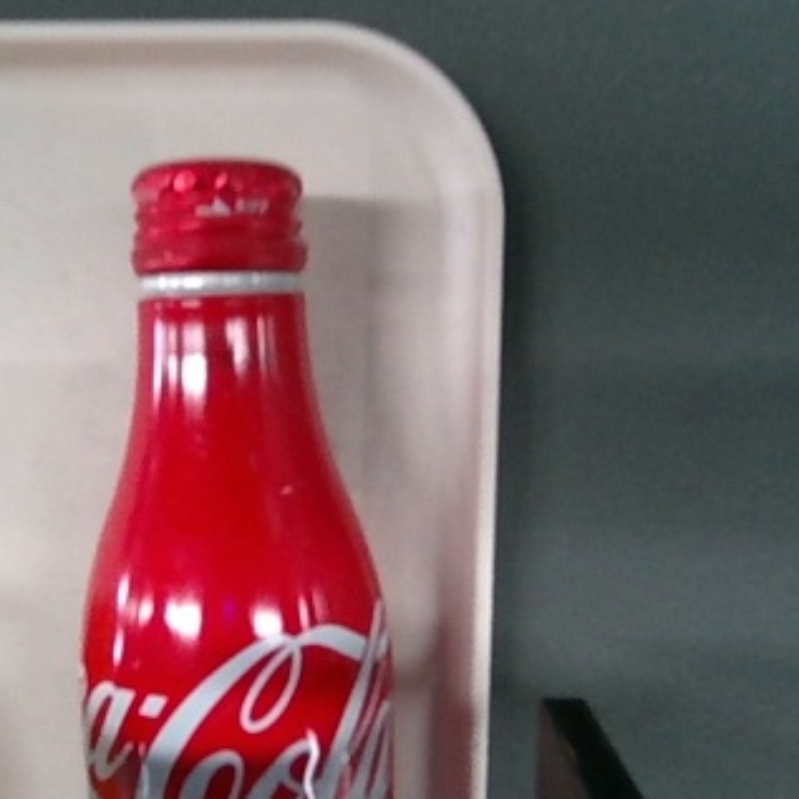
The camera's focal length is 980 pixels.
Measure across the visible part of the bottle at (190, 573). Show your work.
Actual span ≈ 4.6 cm
Edge pixels: (91, 573), (374, 573)
Span in pixels = 374 - 91 = 283 px
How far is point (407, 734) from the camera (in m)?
0.195
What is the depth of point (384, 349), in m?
0.189
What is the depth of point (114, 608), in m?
0.150
